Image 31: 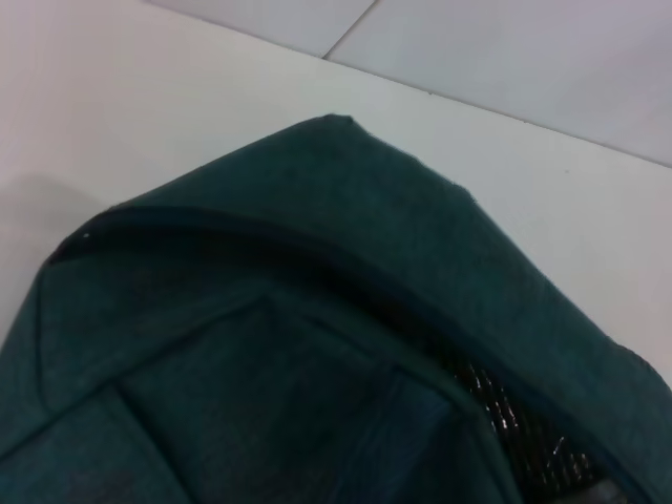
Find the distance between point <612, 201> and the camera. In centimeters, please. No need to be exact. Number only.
67

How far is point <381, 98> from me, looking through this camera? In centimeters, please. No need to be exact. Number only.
49

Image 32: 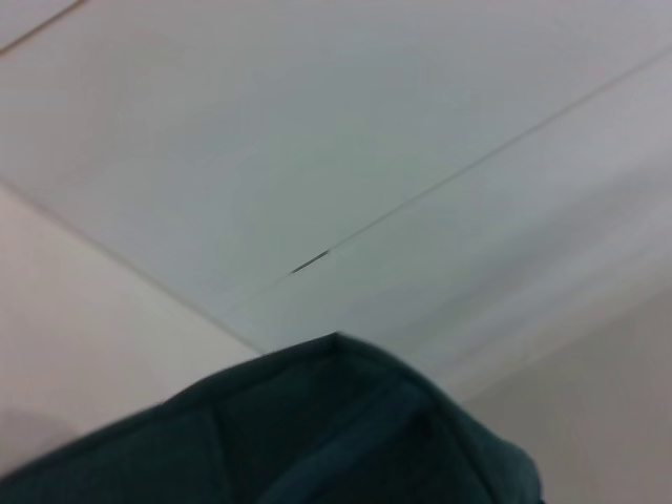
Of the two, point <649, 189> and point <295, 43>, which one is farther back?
point <649, 189>

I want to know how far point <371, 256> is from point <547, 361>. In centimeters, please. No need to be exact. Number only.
105

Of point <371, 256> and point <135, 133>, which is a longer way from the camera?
point <371, 256>

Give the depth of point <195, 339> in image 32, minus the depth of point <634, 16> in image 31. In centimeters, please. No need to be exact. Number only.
13

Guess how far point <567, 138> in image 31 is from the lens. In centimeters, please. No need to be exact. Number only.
66

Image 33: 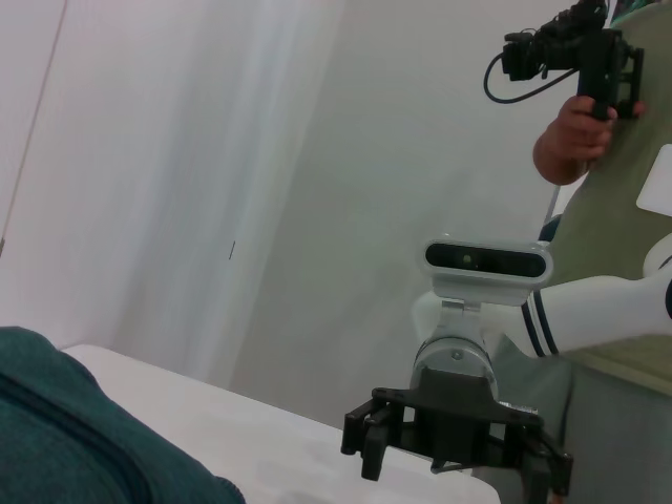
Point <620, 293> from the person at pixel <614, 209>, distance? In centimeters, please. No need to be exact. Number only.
34

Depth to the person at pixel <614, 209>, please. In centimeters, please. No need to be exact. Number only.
90

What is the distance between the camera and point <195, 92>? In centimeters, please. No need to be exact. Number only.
94

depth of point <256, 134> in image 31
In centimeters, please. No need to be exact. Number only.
40

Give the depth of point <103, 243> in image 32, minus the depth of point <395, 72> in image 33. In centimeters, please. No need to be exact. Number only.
-116

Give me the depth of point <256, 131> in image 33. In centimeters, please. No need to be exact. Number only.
126

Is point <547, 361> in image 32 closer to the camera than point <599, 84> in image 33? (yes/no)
no

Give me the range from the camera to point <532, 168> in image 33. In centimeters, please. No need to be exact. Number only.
168

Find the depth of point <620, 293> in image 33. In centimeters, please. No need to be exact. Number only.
60

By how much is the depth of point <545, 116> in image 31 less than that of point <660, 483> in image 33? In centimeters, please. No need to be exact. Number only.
19

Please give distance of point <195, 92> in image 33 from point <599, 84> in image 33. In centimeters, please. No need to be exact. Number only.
55

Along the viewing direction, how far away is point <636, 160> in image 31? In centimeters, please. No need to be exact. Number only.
74

